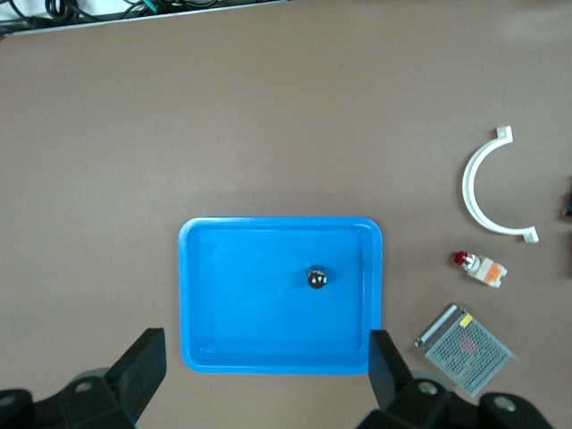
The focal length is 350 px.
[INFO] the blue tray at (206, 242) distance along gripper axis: 43 cm
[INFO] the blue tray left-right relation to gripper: left
